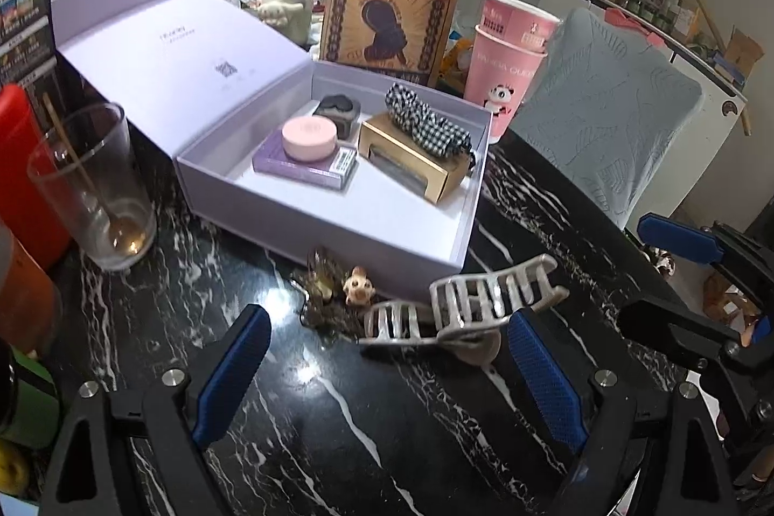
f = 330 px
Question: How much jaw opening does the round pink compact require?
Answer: 0.048m

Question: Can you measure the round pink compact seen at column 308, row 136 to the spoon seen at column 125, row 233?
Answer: 0.174m

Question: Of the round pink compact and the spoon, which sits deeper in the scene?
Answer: the round pink compact

